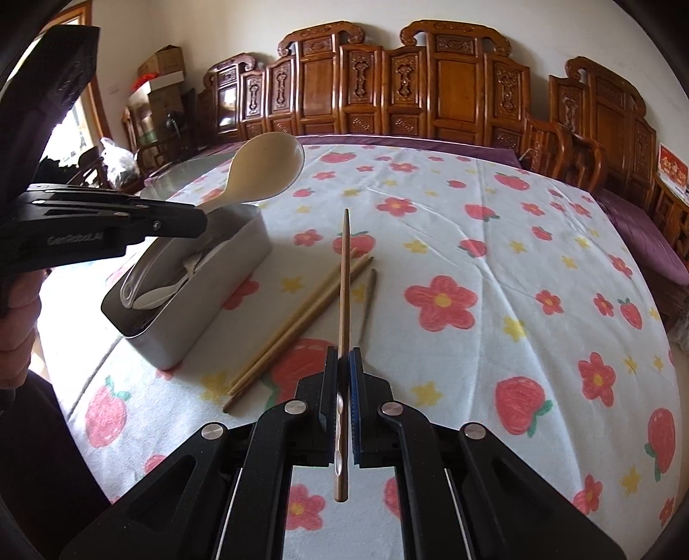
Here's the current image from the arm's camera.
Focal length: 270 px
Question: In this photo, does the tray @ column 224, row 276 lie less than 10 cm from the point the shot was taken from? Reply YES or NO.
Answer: NO.

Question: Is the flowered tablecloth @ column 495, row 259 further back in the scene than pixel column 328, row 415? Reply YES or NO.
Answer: YES.

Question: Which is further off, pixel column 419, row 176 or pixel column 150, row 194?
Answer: Pixel column 150, row 194.

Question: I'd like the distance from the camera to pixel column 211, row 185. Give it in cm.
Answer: 54.1 cm.

